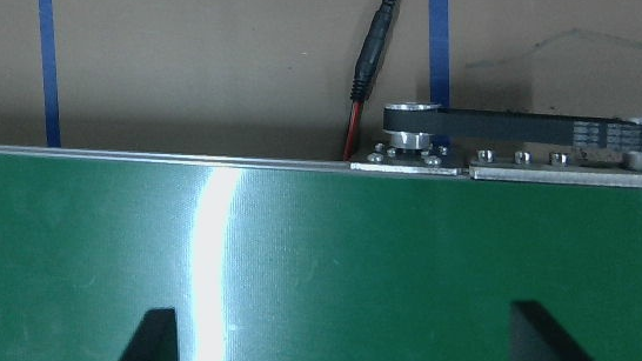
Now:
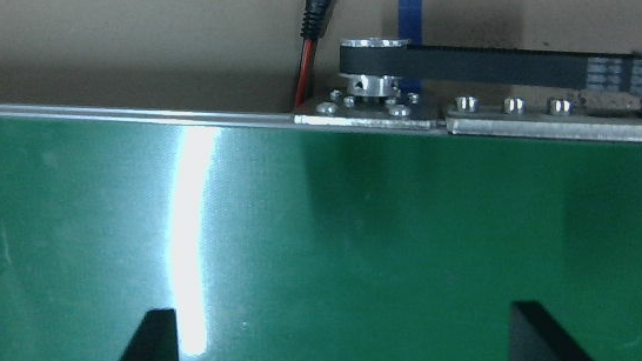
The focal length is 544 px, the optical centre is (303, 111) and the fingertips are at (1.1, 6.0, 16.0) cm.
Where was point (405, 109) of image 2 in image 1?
[436, 159]
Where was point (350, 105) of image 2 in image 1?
[393, 155]
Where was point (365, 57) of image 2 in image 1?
[404, 117]
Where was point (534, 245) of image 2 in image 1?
[538, 267]
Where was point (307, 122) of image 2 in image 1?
[360, 168]
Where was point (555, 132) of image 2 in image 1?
[554, 178]
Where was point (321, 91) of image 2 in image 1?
[367, 143]
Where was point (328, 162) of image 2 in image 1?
[366, 199]
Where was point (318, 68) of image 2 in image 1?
[363, 125]
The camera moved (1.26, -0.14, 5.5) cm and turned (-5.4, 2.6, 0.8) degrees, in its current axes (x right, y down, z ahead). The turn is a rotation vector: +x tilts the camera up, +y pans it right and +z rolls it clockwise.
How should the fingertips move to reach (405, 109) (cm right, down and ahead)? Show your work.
In image 1: (436, 159)
Lens distortion: small
Without the rotation = (436, 159) rotated by (5.4, -2.6, -0.8) degrees = (410, 106)
Parallax in x = 410 − 405 = 5 px, too small to triangulate
Estimated depth ≈ 17.9 cm
Right of the camera = (x − centre x) × depth ÷ focal length = (405 − 303) × 17.9 ÷ 544 = 3.4 cm
Down from the camera = (y − centre y) × depth ÷ focal length = (109 − 111) × 17.9 ÷ 544 = -0.1 cm
From the fingertips = (right, down, depth) − fingertips = (3.4, -0.1, 17.9) − (1.1, 6.0, 16.0) = (2.3, -6.1, 1.9) cm
Between the fingers? no
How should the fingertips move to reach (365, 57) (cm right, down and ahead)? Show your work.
In image 1: (404, 117)
Lens distortion: small
Without the rotation = (404, 117) rotated by (5.4, -2.6, -0.8) degrees = (379, 65)
Parallax in x = 379 − 365 = 14 px
Pixels from centre = 379 − 303 = 76 px
Depth = (focal length × move right − pixels from centre × move ahead) ÷ parallax = (544 × 1.26 − 76 × 5.5) ÷ 14 = (685.44 − 418) ÷ 14 = 267.44 ÷ 14 = 19.1 cm
Right of the camera = (x − centre x) × depth ÷ focal length = (365 − 303) × 19.1 ÷ 544 = 2.2 cm
Down from the camera = (y − centre y) × depth ÷ focal length = (57 − 111) × 19.1 ÷ 544 = -1.9 cm
From the fingertips = (right, down, depth) − fingertips = (2.2, -1.9, 19.1) − (1.1, 6.0, 16.0) = (1.1, -7.9, 3.1) cm
Between the fingers? no
